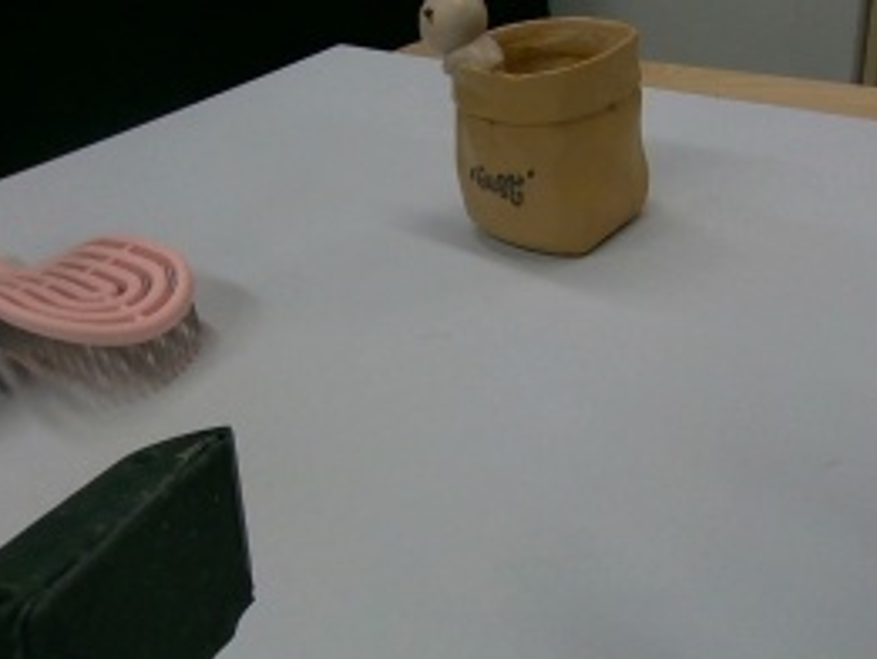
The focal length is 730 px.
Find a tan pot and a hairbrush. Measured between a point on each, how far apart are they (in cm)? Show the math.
Tan pot: at (552, 163), depth ≈ 28.4 cm
Hairbrush: at (92, 314), depth ≈ 28.6 cm
Gap in the image plane ≈ 19.0 cm
Depth gap = 28.6 - 28.4 = 0.2 cm
Total distance = sqrt(gap in the image plane^2 + depth gap^2) = sqrt(19.0^2 + 0.2^2) = 19.0 cm
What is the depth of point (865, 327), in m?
0.247
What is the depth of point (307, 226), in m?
0.379
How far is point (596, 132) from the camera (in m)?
0.281
